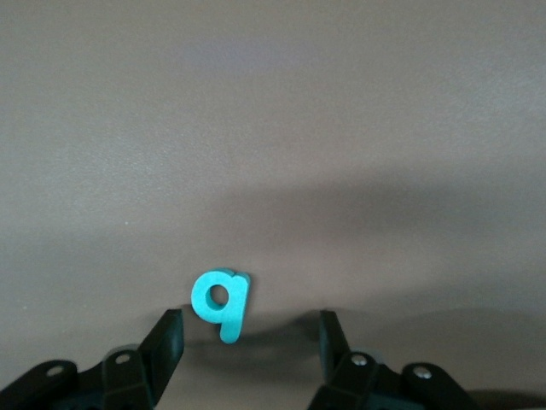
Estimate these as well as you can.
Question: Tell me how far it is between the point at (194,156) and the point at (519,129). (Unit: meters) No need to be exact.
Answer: About 0.15 m.

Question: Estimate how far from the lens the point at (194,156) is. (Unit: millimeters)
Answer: About 154 mm.

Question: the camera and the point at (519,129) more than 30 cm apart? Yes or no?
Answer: No.

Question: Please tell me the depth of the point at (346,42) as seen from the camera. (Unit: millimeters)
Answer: About 148 mm.

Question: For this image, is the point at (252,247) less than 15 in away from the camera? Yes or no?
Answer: Yes.

